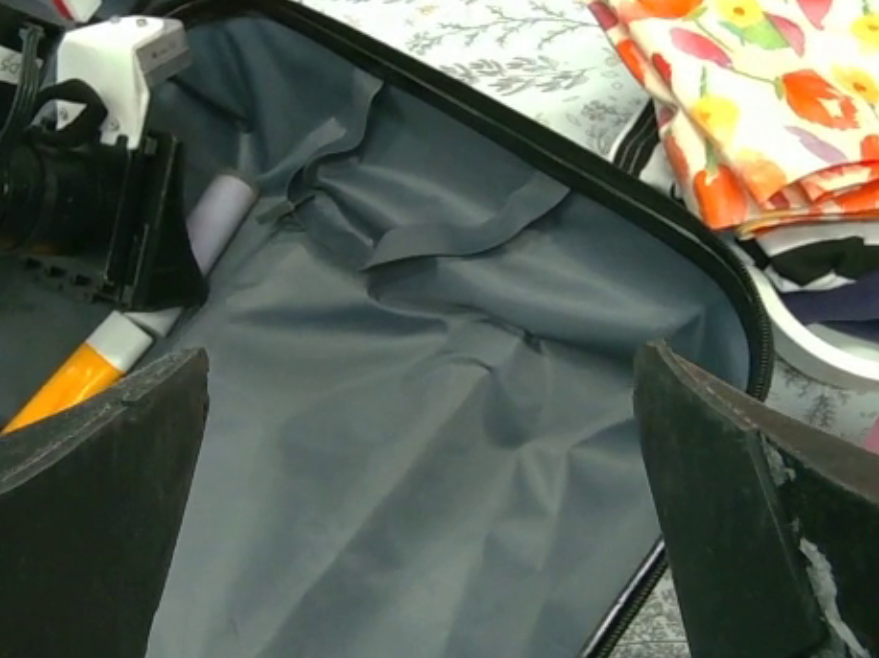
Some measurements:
What's the along-axis gap between the gripper tips and the orange patterned cloth @ (830,41)? Measure in cm. No need to be exact. 22
Could you tell me how far to the left or right the orange patterned cloth @ (830,41) is from the fingers? Measure in cm. No need to be exact. Count left as positive. -19
